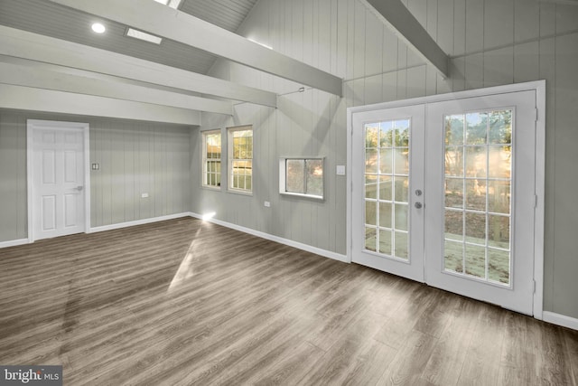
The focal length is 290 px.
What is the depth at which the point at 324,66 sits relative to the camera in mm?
4199

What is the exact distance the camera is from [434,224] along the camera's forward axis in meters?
3.25

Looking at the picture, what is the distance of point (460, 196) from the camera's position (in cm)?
307

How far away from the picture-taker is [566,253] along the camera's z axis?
8.37 feet

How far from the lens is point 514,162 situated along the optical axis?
272 cm

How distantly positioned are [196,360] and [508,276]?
295 cm

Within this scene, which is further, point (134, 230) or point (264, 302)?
point (134, 230)

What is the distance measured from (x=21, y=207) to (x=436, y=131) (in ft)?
21.5

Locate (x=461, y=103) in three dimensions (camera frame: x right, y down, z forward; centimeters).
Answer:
(180, -93, 300)

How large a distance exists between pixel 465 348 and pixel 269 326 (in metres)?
1.56

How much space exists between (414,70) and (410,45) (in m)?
1.01

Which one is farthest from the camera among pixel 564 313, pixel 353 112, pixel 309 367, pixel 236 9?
pixel 236 9

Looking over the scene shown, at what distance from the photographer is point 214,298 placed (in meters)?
3.02

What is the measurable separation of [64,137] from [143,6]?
4608 mm

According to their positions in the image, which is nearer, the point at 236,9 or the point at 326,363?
the point at 326,363

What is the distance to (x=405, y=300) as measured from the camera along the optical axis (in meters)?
2.99

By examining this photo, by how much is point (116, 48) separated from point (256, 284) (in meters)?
4.96

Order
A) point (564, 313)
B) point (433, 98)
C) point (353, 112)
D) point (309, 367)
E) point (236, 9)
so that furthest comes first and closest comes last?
1. point (236, 9)
2. point (353, 112)
3. point (433, 98)
4. point (564, 313)
5. point (309, 367)

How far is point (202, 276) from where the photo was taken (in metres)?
3.60

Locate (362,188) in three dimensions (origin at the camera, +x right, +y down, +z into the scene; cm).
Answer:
(99, -6, 386)

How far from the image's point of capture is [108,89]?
4086 mm

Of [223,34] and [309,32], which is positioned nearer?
[223,34]

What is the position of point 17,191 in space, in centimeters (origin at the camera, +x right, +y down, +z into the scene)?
(-463, -3, 492)
